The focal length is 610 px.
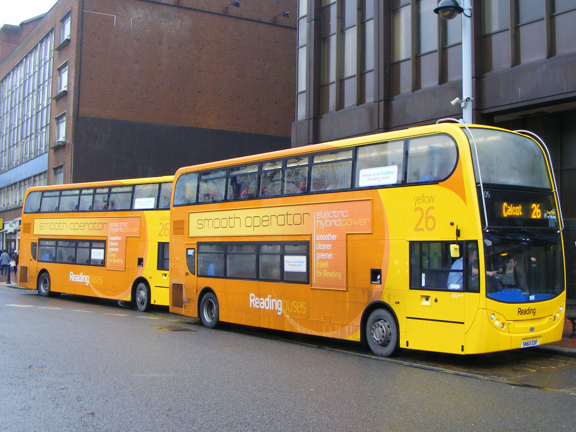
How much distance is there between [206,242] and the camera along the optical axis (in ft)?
50.1

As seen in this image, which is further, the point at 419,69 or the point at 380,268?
the point at 419,69

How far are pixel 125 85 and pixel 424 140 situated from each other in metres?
31.4

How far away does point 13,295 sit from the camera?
24.5 meters

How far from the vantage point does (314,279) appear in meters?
12.2

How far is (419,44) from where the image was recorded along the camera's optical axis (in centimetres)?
2071

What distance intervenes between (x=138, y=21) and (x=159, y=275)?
25.0 m

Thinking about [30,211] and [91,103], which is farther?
[91,103]

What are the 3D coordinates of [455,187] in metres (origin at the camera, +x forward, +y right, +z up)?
(9.60, 2.67, 0.45)

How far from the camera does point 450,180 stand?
31.8 feet

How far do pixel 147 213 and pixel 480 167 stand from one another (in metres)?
12.6

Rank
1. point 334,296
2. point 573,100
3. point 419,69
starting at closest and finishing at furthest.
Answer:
point 334,296 → point 573,100 → point 419,69

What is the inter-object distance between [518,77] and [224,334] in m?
11.2

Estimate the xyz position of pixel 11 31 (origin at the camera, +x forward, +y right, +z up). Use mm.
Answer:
(59568, -26802, 17816)

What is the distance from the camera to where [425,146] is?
1015 cm

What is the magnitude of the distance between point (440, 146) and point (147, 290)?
493 inches

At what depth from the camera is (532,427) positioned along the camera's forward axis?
19.9 feet

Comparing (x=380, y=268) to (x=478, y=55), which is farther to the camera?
(x=478, y=55)

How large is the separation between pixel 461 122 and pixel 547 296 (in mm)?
3242

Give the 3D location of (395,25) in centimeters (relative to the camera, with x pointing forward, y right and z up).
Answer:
(2174, 385, 684)

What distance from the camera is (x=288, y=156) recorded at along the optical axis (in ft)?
42.2

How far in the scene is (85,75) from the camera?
37507 millimetres

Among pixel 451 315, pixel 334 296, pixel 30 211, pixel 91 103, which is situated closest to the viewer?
pixel 451 315
